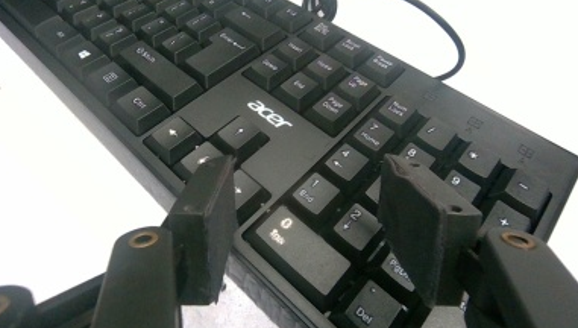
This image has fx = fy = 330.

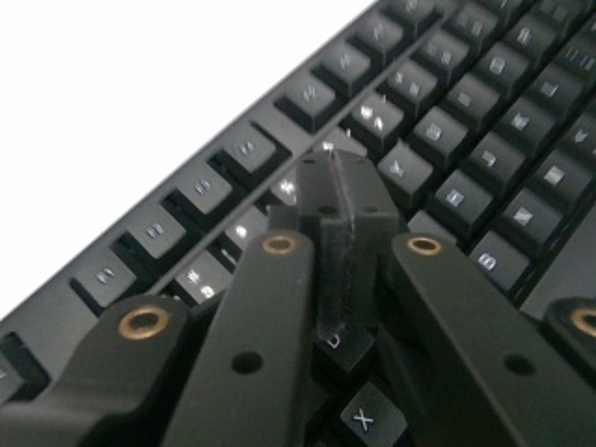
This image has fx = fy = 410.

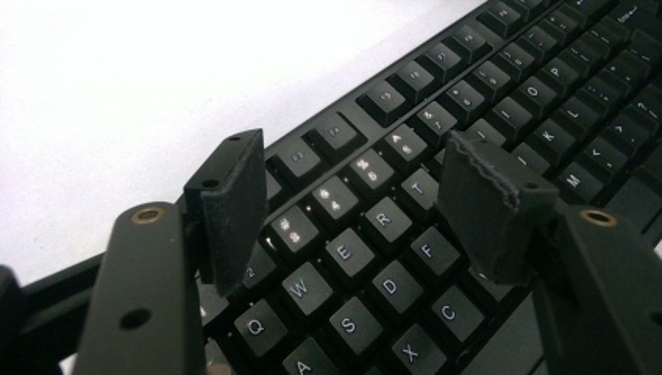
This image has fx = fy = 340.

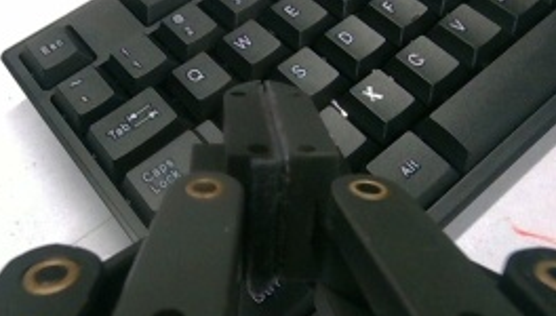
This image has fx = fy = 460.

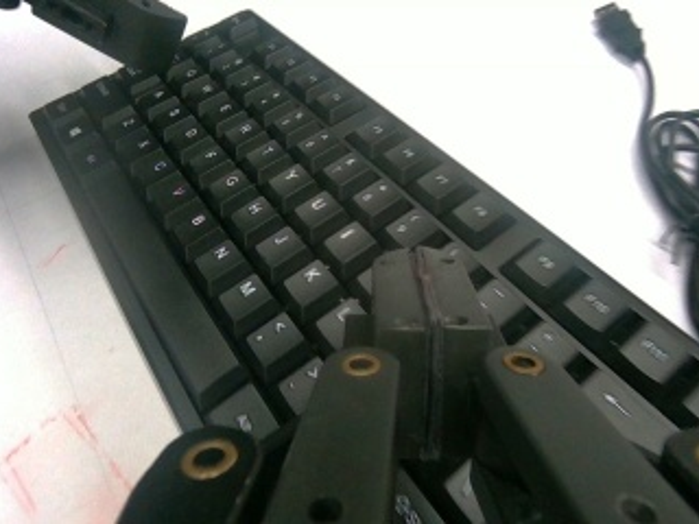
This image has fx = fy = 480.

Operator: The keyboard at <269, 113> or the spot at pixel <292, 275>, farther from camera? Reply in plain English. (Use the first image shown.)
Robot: For the keyboard at <269, 113> versus the spot at pixel <292, 275>, the deeper object is the keyboard at <269, 113>.
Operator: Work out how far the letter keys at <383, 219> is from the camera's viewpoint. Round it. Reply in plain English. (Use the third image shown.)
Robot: The estimated depth of the letter keys at <383, 219> from the camera is 0.12 m.
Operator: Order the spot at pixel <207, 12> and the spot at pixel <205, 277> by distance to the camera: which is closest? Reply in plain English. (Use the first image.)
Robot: In the comparison between the spot at pixel <207, 12> and the spot at pixel <205, 277>, the closer to the camera is the spot at pixel <205, 277>.
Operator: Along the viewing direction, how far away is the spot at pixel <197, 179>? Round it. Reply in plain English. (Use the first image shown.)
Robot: From the lens, the spot at pixel <197, 179> is about 0.08 m away.
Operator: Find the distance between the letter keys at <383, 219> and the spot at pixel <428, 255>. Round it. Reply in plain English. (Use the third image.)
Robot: The letter keys at <383, 219> and the spot at pixel <428, 255> are 0.02 m apart.
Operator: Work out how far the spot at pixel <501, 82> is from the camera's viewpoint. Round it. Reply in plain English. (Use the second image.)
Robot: As far as I can tell, the spot at pixel <501, 82> is 0.14 m from the camera.
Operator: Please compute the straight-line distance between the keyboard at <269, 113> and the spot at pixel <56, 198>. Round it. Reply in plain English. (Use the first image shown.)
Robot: The segment joining the keyboard at <269, 113> and the spot at pixel <56, 198> has a length of 0.10 m.
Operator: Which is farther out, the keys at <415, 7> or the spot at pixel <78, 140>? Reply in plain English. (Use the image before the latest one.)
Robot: Ranking the keys at <415, 7> and the spot at pixel <78, 140> by depth, the farther comes out as the keys at <415, 7>.
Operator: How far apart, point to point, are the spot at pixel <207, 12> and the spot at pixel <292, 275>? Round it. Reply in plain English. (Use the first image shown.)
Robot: The actual distance between the spot at pixel <207, 12> and the spot at pixel <292, 275> is close to 0.15 m.
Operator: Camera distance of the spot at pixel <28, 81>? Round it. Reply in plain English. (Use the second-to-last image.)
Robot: Seen from the camera, the spot at pixel <28, 81> lies at a depth of 0.13 m.
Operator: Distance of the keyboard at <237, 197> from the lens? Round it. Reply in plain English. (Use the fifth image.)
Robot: The depth at the keyboard at <237, 197> is 0.18 m.
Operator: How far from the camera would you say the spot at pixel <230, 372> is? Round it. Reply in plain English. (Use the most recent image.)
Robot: The spot at pixel <230, 372> lies at roughly 0.14 m from the camera.
